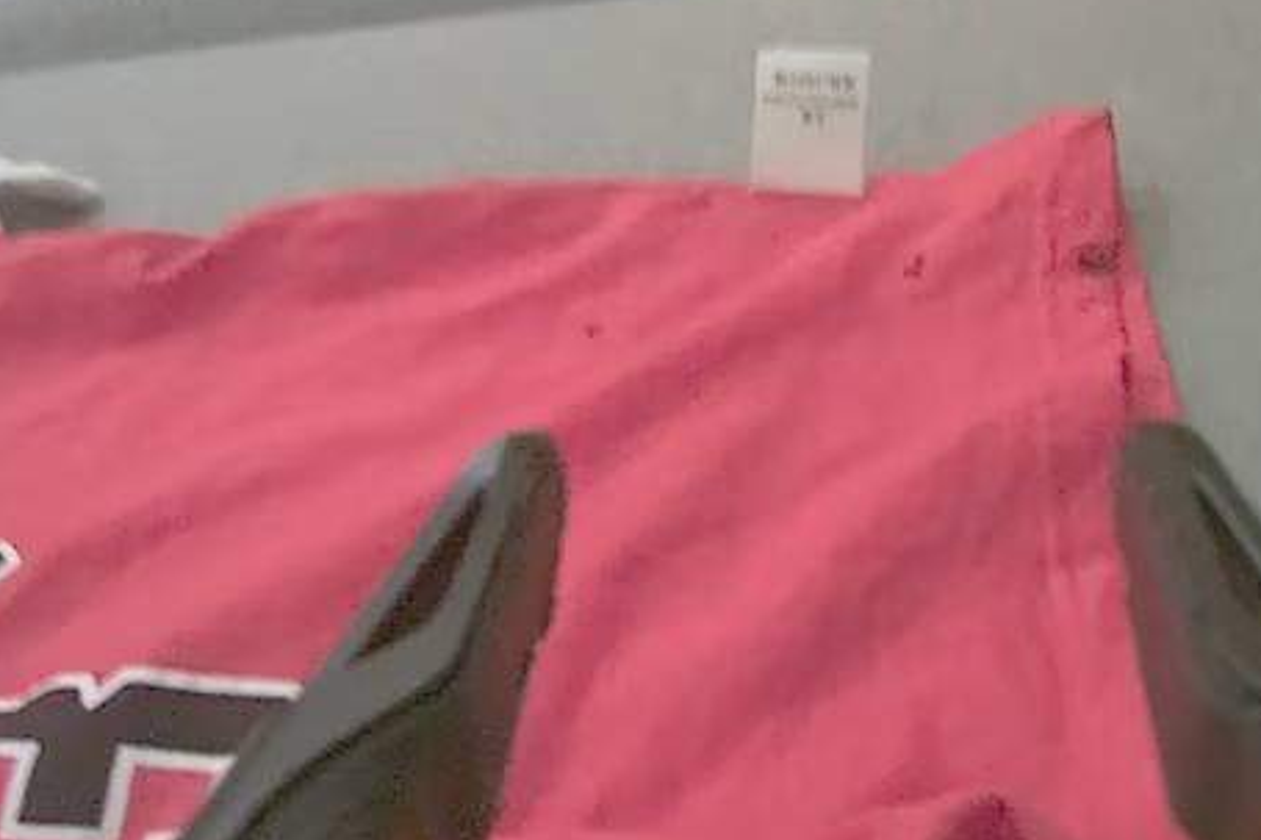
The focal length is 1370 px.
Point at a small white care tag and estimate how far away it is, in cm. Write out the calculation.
Pixel: (807, 79)
Edges: (807, 191), (812, 50)
Size in the image = sqrt((812 - 807)^2 + (191 - 50)^2) = 141 px
Physical size: about 3.1 cm
Distance = focal length * physical size / size in the image = 1370 * 3.1 / 141 = 30.1 cm
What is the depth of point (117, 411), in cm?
29.3
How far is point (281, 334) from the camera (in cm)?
30.3
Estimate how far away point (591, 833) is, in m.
0.206
